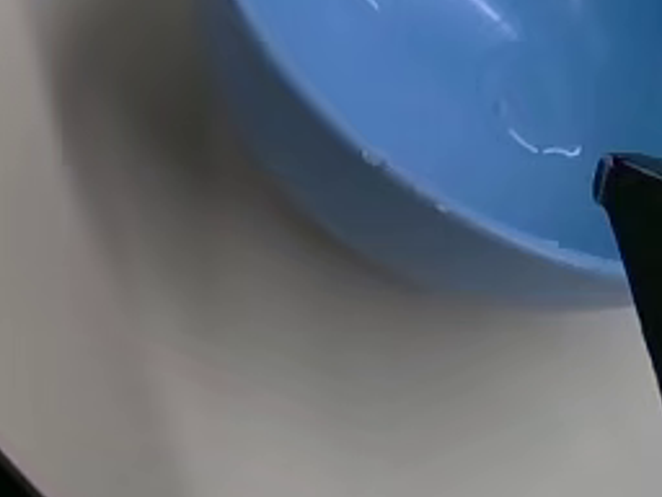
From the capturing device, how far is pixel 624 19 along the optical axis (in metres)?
0.239

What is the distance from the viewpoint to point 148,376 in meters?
0.184

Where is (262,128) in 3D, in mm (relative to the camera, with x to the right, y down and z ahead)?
(-12, -20, 170)

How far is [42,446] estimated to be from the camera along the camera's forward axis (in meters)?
0.171

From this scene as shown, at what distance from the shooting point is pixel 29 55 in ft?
0.655

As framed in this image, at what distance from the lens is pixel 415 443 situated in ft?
0.647

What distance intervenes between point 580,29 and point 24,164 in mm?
131

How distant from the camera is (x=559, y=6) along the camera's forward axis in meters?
0.241

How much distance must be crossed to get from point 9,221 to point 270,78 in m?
0.062

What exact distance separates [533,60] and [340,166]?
0.099 metres

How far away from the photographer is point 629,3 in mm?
238

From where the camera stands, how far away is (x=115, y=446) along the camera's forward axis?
0.578ft

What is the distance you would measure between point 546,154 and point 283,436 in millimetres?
88

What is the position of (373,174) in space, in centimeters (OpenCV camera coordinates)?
(0.6, -1.1, 14.9)

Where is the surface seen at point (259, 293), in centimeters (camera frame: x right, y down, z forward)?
(-1.4, 0.8, 19.9)

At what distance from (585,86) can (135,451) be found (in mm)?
130

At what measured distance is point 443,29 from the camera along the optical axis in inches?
9.25
